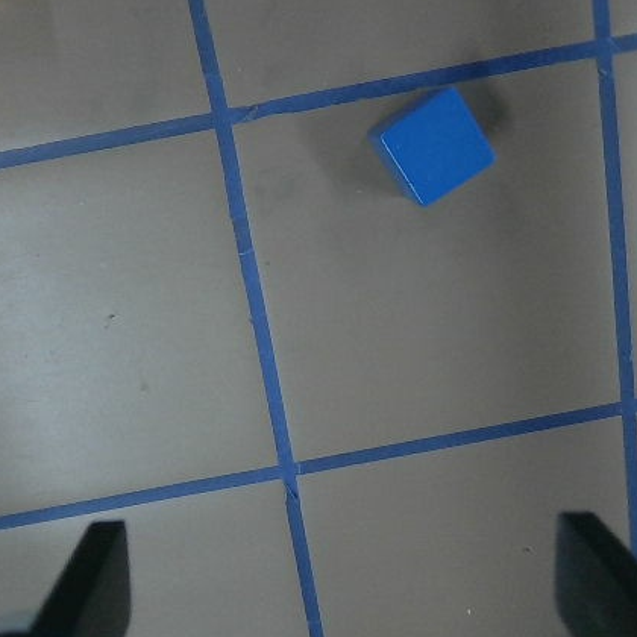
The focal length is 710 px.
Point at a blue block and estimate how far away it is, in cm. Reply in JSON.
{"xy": [431, 144], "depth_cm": 39.0}
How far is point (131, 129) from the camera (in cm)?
43.1
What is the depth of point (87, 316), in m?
0.456
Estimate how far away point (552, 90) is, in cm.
43.5
